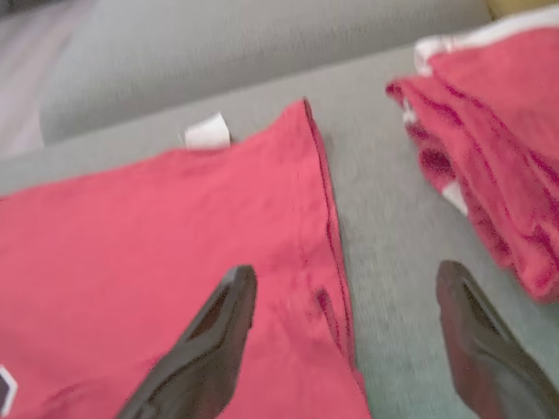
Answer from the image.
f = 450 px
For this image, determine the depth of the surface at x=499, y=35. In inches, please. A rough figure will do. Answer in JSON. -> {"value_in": 8}
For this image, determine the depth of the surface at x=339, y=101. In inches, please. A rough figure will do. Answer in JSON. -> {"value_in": 12}
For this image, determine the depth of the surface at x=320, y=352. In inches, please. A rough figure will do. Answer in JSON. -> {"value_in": 6}
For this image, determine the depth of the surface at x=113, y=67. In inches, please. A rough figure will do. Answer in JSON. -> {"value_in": 22}
